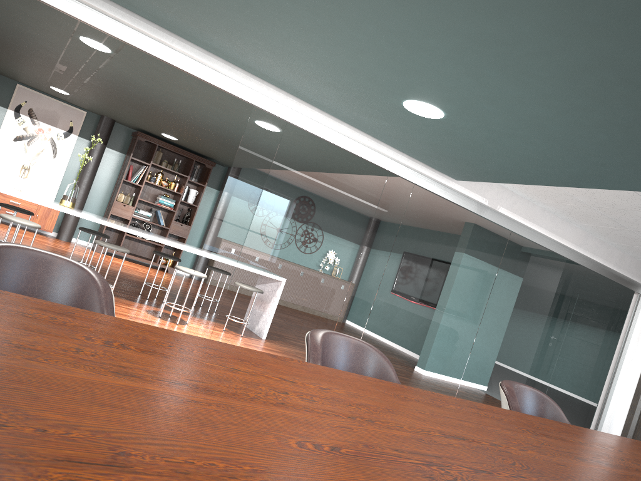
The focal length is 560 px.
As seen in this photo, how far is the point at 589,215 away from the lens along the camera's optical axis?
16.4ft

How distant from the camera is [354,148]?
4.30 meters

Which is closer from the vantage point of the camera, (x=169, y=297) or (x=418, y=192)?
(x=418, y=192)

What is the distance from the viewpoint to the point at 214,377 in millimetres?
1116

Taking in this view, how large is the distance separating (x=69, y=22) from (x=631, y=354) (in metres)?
6.58

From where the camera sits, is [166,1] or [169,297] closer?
[166,1]

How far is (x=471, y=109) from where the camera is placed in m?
2.98

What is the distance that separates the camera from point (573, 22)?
6.11 feet

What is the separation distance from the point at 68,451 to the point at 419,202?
169 inches

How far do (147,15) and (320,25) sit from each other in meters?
1.29

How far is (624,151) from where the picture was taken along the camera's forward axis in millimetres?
2815

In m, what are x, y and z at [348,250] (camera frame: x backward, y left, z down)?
(-4.43, -0.23, 0.08)

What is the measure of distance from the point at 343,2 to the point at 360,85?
0.93 m

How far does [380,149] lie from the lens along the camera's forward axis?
14.2 ft

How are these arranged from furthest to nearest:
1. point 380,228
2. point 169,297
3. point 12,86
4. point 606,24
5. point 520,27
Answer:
point 12,86 > point 169,297 > point 380,228 > point 520,27 > point 606,24

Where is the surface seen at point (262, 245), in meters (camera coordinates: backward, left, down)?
(-4.06, 0.42, 0.03)

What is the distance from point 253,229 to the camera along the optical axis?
4.00m

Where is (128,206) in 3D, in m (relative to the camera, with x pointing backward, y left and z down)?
(-8.70, 3.01, -0.52)

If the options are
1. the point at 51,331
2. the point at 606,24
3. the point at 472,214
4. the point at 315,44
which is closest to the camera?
the point at 51,331

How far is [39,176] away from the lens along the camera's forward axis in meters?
8.46

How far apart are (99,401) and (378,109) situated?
3012 millimetres

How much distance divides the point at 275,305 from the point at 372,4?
2.49 m
